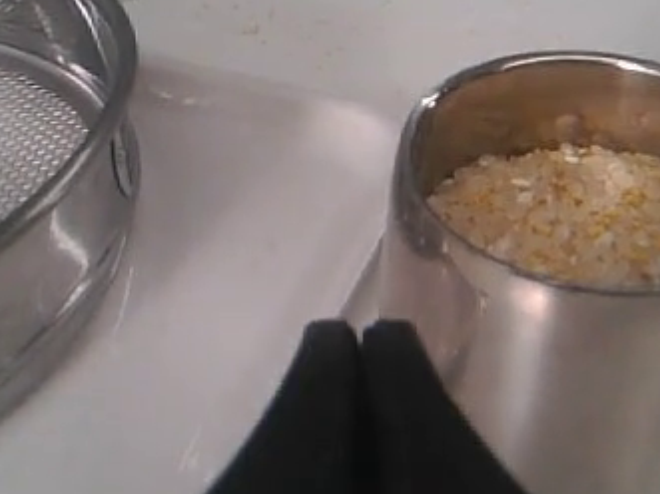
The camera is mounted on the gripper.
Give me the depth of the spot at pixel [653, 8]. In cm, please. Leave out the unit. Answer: 34.8
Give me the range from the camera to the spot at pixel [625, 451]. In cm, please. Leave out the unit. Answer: 17.5
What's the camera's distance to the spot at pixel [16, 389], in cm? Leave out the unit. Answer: 22.2
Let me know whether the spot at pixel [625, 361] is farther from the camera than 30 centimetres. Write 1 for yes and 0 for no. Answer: 0
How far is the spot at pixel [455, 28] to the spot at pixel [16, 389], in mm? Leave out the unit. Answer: 198
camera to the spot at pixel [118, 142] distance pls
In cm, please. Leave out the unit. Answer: 23.7
